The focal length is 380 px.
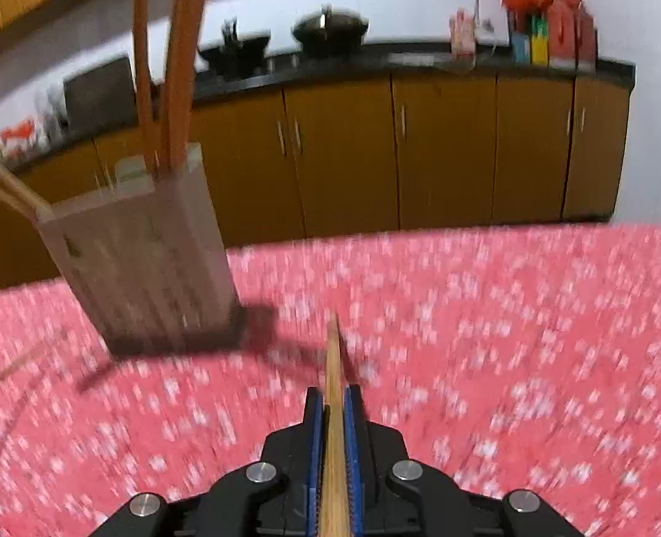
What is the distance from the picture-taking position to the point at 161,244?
0.23 metres

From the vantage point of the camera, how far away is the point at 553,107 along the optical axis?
1.27 meters

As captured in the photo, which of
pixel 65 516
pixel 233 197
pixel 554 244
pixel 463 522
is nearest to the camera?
pixel 463 522

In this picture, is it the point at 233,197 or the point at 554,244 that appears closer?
the point at 554,244

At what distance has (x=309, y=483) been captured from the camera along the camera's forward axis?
0.245 ft

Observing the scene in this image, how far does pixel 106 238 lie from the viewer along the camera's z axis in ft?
0.75

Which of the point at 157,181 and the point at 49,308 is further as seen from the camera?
the point at 49,308

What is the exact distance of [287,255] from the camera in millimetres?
400

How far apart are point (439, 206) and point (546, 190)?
1.727ft

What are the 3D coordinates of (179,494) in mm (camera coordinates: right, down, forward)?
(-91, 132, 182)

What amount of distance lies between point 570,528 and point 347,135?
4.553ft

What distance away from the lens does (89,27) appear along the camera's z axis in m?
1.40

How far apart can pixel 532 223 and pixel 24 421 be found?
1.83 meters

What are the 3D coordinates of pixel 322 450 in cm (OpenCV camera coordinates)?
(-0.2, 4.8, 9.1)

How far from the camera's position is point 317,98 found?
49.14 inches

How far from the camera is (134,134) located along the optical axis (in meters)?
1.24

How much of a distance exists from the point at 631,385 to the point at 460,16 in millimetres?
1896

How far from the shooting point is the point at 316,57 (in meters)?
1.40

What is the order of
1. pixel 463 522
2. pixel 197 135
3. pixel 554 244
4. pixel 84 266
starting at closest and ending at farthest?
pixel 463 522 < pixel 84 266 < pixel 554 244 < pixel 197 135

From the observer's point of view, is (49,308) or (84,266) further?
(49,308)

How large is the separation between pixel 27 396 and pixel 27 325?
139mm

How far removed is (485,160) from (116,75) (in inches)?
71.55

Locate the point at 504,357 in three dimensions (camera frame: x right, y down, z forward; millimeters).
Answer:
(127, 62, 248)
